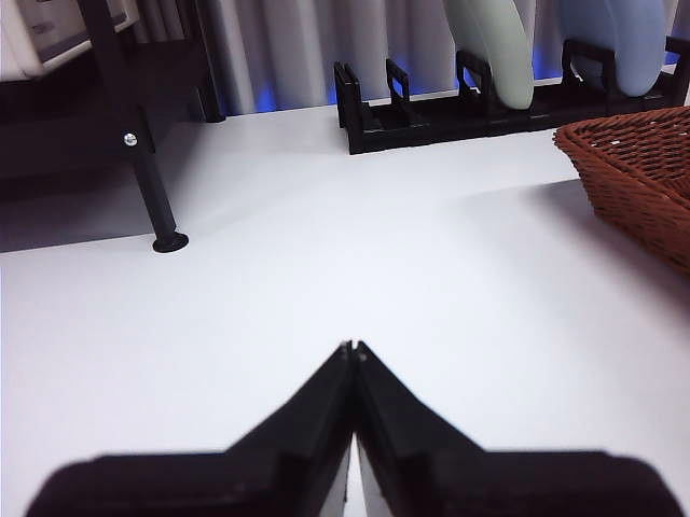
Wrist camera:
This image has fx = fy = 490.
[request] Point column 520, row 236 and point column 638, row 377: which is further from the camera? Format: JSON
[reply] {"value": "point column 520, row 236"}
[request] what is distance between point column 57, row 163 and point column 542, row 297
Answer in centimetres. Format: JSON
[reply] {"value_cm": 34.6}
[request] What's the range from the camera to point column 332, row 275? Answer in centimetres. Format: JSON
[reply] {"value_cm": 36.0}
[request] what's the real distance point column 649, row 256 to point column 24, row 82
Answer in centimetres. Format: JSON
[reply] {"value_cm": 48.8}
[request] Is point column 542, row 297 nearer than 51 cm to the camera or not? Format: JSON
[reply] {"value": true}
